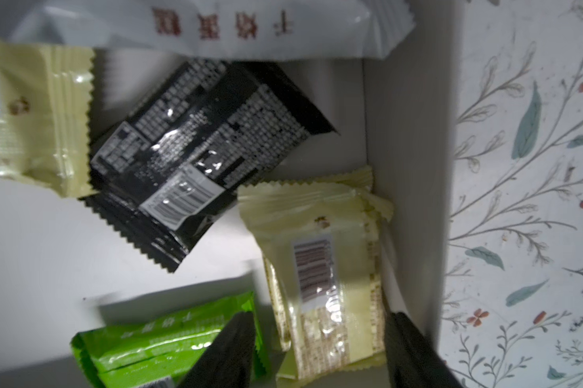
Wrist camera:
Prompt: Is the black packet @ (220,123) right of the gripper or left of it?
Response: Left

Prompt: Does the TCP fall short of the black packet @ (220,123) after 0.0078 m along its heading? Yes or no?
Response: Yes

Prompt: Along the gripper's forward direction, how far do the fingertips have left to the yellow packet @ (21,87)?
Response: About 0.014 m

Prompt: From fingertips to the green packet @ (135,361), what's the distance?
Response: About 0.084 m

Prompt: What lateral offset separates the yellow packet @ (21,87) from the gripper's fingertips?
Response: 0.086 m left

